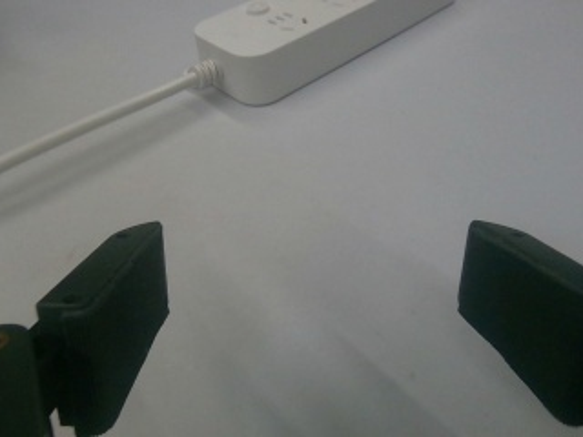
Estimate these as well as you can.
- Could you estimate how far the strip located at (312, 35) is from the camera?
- 22.4 centimeters
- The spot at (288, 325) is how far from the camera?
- 13.9 centimeters
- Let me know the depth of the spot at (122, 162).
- 20.5 centimeters
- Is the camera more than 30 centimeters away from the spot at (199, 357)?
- Nope
